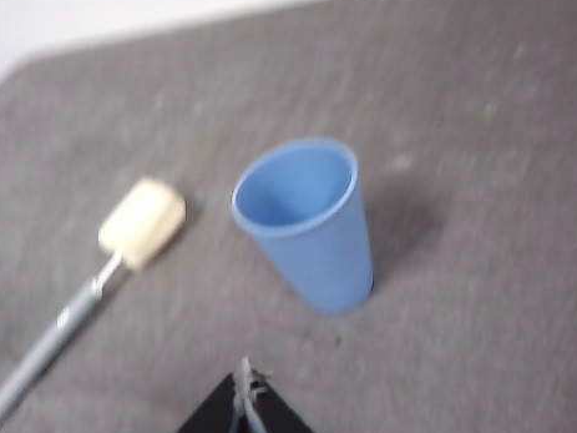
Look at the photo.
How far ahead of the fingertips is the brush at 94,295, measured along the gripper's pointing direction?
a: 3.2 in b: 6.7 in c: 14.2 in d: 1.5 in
c
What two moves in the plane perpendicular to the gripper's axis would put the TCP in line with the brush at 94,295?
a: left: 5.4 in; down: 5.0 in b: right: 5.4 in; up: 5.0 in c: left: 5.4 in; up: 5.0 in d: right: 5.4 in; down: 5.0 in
a
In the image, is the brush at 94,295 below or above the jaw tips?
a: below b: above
b
